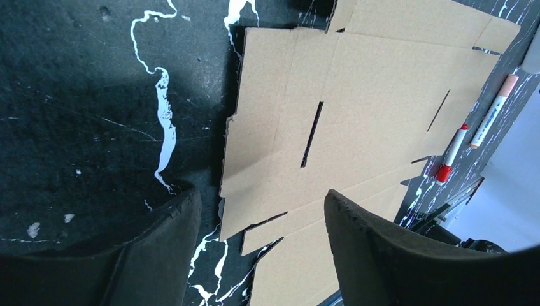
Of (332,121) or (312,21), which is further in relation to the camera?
(332,121)

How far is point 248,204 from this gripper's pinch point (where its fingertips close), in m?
0.03

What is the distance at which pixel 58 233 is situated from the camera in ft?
0.38

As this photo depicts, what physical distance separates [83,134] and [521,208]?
2.958 feet

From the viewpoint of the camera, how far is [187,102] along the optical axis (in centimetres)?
12.0

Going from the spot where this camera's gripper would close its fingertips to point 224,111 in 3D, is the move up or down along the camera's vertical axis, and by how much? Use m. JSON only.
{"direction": "up", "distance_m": 0.039}

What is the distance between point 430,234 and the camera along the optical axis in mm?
543

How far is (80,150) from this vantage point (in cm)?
10.4

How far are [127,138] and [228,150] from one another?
4.7 cm

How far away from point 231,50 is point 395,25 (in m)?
0.12

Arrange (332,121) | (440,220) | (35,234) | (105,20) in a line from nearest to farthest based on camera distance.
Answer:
(105,20)
(35,234)
(332,121)
(440,220)

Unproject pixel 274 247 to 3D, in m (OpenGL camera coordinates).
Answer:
(0.008, -0.077, -0.230)

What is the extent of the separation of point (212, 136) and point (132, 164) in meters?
0.04

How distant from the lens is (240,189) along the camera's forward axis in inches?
6.44

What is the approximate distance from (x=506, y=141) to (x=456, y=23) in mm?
590

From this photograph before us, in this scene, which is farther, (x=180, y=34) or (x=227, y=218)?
(x=227, y=218)

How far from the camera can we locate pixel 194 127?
5.08 inches

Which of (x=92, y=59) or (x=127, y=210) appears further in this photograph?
(x=127, y=210)

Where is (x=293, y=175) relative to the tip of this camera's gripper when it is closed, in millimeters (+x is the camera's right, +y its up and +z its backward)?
(22, 4, -45)

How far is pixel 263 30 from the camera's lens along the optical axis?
0.12m

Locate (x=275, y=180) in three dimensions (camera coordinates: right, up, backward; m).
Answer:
(0.007, -0.017, -0.184)

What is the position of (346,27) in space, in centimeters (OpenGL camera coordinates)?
(4.5, 7.1, -15.1)

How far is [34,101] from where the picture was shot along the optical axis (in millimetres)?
88

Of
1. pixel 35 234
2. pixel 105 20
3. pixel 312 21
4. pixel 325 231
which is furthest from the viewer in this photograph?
pixel 325 231

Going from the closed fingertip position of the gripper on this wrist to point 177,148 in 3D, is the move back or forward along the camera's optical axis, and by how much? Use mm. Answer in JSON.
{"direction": "back", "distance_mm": 20}

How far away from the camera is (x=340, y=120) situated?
0.636 feet

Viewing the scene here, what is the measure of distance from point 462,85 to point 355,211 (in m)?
0.29
